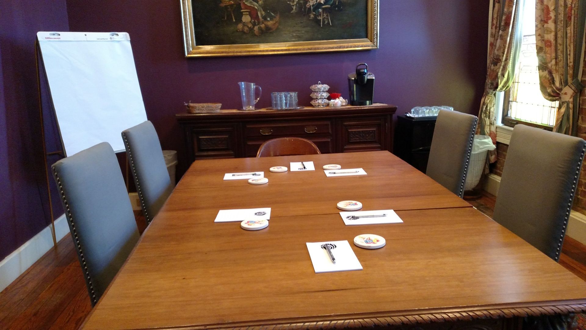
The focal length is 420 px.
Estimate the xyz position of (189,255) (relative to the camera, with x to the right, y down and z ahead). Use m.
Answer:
(-0.29, 0.25, 1.18)

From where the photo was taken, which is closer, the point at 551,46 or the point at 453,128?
the point at 453,128

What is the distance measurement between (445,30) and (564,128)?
158 centimetres

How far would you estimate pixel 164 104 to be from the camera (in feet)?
13.0

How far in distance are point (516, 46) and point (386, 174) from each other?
2.40m

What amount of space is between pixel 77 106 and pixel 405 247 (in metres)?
2.72

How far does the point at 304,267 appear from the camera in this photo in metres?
1.07

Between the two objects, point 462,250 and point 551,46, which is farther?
point 551,46

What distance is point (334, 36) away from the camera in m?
3.89

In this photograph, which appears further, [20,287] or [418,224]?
[20,287]

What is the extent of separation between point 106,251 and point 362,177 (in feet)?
3.68

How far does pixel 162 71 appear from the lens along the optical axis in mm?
3891

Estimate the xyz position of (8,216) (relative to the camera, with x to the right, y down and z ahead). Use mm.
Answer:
(-1814, 328, 2682)

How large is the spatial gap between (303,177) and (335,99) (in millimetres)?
1890

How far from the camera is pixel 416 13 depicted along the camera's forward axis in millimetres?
3934

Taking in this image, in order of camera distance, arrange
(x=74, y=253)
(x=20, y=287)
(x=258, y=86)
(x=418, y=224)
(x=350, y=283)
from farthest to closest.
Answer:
(x=258, y=86) > (x=74, y=253) > (x=20, y=287) > (x=418, y=224) > (x=350, y=283)

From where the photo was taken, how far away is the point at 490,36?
387 centimetres

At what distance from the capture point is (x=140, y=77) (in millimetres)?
3898

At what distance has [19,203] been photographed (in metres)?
2.81

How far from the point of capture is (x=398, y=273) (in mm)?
1025

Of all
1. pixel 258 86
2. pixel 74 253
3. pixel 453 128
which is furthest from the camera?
pixel 258 86

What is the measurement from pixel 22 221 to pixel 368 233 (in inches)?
101

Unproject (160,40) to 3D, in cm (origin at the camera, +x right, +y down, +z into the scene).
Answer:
(-121, -114, 383)
